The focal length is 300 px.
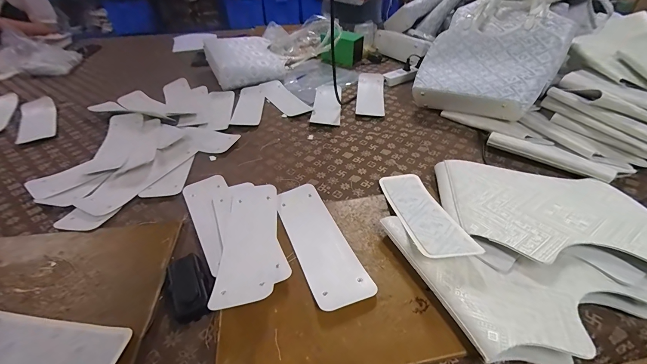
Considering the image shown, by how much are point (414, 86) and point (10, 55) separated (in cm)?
140.7

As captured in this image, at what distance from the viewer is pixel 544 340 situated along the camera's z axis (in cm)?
33.4

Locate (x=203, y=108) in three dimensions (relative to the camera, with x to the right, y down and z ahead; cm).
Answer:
(-39.6, -24.3, 97.9)

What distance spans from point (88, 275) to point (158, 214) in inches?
5.77

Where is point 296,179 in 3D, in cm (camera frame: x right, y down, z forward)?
(-6.0, -0.6, 65.7)

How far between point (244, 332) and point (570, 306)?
0.414m

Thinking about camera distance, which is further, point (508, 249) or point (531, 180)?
point (531, 180)

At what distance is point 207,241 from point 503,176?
564 mm

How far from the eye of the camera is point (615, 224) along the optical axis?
45.7 cm

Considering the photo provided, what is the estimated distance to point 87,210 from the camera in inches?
22.68

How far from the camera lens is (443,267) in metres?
0.412

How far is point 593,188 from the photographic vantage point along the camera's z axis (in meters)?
0.541

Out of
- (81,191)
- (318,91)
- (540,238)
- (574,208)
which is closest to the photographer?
(540,238)

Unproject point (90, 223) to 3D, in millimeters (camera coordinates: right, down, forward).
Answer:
(-431, 76, 550)

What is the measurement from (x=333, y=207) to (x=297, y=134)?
31.4 cm

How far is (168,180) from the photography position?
2.133 feet

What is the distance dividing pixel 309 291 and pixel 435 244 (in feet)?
0.632

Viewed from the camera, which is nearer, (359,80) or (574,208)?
(574,208)

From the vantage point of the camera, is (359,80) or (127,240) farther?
(359,80)

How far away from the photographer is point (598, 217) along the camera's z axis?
0.472 meters

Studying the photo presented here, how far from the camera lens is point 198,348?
1.258 feet

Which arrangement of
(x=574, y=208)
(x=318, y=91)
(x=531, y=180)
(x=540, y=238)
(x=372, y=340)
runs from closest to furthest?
(x=372, y=340) < (x=540, y=238) < (x=574, y=208) < (x=531, y=180) < (x=318, y=91)

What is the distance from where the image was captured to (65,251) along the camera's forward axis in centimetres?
49.3
